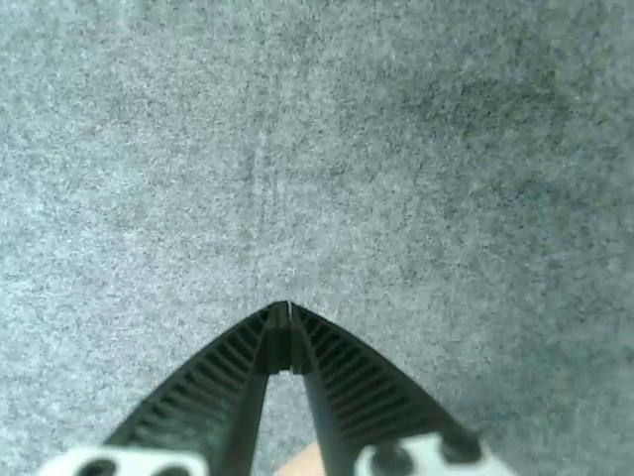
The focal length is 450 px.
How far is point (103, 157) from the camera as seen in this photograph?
18.4cm

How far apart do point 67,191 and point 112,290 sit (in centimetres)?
4.7

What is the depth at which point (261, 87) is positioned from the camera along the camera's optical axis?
0.620ft

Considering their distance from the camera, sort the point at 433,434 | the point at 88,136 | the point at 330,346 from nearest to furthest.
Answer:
the point at 433,434
the point at 330,346
the point at 88,136

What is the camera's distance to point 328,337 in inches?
4.53

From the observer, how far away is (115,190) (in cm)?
18.9

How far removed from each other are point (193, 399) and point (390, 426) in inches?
1.54

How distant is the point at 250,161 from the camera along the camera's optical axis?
7.60 inches

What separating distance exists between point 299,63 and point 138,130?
7.2 centimetres

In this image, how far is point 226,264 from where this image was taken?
20.0 cm

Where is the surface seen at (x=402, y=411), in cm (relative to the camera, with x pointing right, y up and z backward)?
(1.8, -3.4, -8.7)

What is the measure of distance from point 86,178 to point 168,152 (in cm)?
3.4

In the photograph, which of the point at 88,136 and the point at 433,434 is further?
the point at 88,136

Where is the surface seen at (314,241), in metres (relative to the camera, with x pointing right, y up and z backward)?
(0.003, -0.003, -0.203)

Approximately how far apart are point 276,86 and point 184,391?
134 mm

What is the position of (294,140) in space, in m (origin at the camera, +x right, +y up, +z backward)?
(-0.006, 0.041, -0.196)

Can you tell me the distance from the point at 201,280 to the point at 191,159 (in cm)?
5.4

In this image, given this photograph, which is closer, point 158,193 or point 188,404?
point 188,404

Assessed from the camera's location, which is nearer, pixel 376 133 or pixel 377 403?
pixel 377 403

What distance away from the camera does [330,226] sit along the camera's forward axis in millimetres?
204

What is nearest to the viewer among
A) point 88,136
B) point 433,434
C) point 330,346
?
point 433,434

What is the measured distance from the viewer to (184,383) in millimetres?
96

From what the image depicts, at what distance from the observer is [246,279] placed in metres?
0.20
